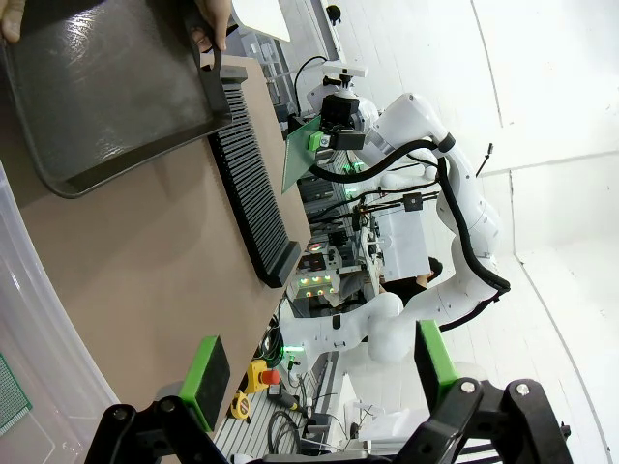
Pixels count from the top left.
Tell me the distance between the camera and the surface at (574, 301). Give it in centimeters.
Close to 341 centimetres.

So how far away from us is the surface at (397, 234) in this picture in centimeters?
Somewhere near 274 centimetres.

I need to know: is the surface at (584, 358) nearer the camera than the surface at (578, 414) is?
No

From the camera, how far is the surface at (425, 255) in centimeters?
Its depth is about 259 centimetres.

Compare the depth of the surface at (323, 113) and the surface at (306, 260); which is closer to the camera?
The surface at (323, 113) sits closer.

